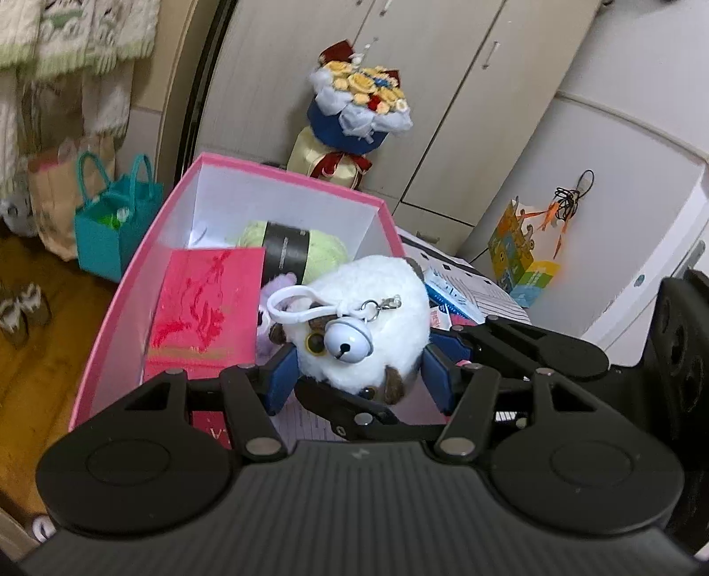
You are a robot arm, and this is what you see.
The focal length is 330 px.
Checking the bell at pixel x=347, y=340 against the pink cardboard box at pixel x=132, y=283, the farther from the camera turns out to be the pink cardboard box.
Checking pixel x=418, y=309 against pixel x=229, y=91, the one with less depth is pixel x=418, y=309.
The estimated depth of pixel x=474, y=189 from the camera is 44.7 inches.
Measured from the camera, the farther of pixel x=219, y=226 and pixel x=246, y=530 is pixel x=219, y=226.
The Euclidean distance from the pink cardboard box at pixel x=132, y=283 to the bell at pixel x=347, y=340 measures 5.3 inches.
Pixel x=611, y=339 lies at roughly 27.4 inches from the camera.
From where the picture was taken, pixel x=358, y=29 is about 28.9 inches away.
